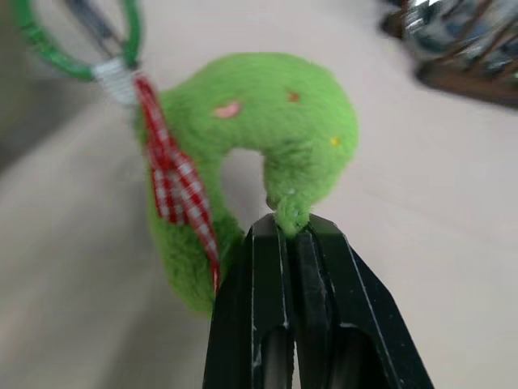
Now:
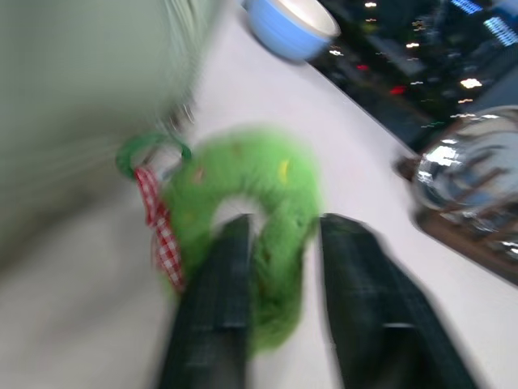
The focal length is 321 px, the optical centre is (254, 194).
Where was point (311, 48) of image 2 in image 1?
out of view
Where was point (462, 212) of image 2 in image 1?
[468, 51]
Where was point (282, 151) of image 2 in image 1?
moved
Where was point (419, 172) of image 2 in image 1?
[408, 24]
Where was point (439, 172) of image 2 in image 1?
[430, 15]
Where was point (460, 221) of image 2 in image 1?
[468, 63]
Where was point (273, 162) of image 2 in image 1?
moved
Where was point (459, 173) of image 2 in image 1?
[454, 8]
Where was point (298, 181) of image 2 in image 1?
moved
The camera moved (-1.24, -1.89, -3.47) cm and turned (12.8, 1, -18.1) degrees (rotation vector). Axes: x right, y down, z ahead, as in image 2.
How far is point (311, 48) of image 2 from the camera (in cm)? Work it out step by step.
Same point in image 1: out of view, so can't triangulate
Depth by eye ≈ 43.6 cm
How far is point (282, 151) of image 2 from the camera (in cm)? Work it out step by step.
Same point in image 1: it moved, so can't triangulate
Depth by eye ≈ 10.2 cm
